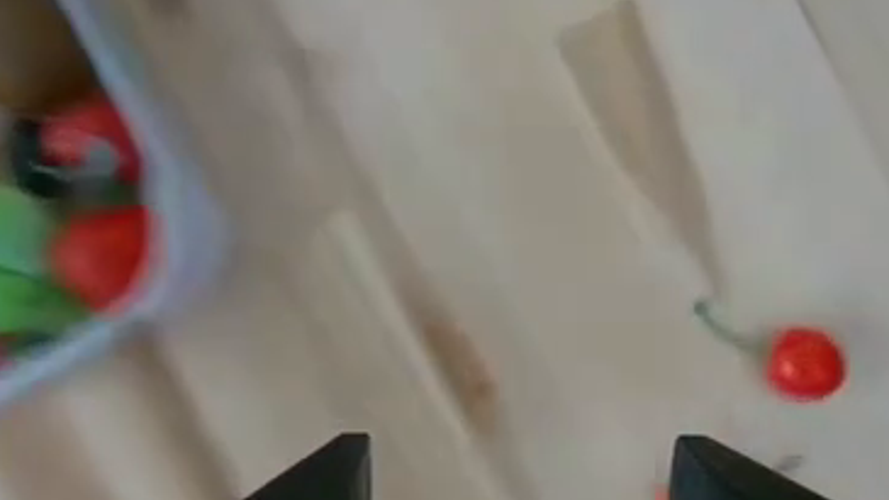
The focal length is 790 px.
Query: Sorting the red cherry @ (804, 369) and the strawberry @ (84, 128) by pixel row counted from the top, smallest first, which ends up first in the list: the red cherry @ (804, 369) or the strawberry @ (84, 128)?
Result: The strawberry
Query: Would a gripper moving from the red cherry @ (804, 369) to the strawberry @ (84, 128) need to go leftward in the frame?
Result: Yes
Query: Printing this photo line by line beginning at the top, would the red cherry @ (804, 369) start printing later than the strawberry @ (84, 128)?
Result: Yes
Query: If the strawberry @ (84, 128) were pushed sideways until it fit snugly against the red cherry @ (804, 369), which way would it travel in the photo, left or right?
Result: Right
